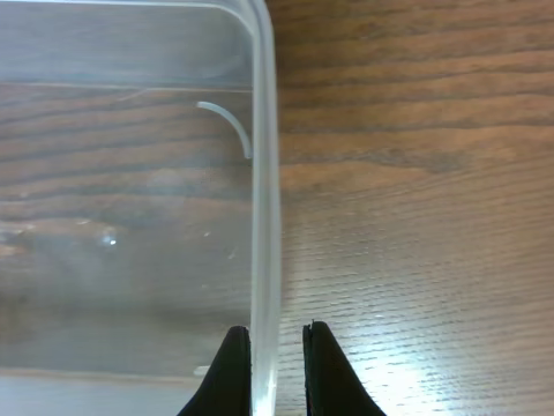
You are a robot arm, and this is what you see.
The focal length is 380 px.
Input: Tell me the distance between the camera and pixel (396,90). (Unit: centimetres) Tell me briefly.
Output: Estimated at 18.9cm.
Input: Pixel (283,395) is how far from the camera in centimetres? Answer in a sentence.
Output: I'd estimate 20.9cm.
Input: What's the length of the vector from pixel (283,395) to pixel (164,125) in centimetres? Tell me briefly.
Output: About 16.2cm, straight-line.
Input: Pixel (221,214) — depth in centimetres? Tell me briefly.
Output: Approximately 20.3cm.
Input: What's the depth to pixel (487,398) in centimetres? Answer in a sentence.
Output: Pixel (487,398) sits about 20.0cm away.
Input: For the log: distance between pixel (221,214) and pixel (388,108) in centimetres? Answer in a sentence.
Output: I'd say 10.4cm.
